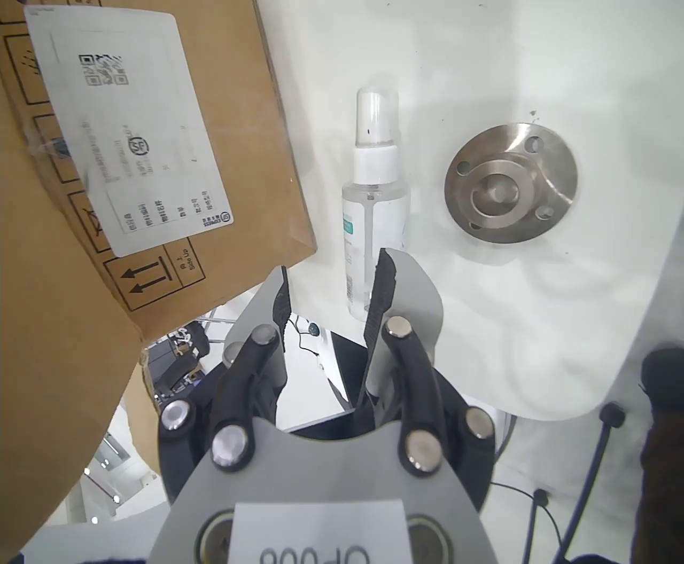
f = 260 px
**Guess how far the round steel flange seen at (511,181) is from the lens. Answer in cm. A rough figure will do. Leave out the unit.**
12

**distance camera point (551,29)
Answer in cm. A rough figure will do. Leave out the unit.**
8

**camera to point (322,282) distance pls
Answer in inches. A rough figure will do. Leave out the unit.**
11

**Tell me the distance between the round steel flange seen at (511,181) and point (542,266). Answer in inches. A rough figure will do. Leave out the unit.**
2

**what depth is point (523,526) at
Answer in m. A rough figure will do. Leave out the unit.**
0.94

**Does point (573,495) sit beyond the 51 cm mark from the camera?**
Yes

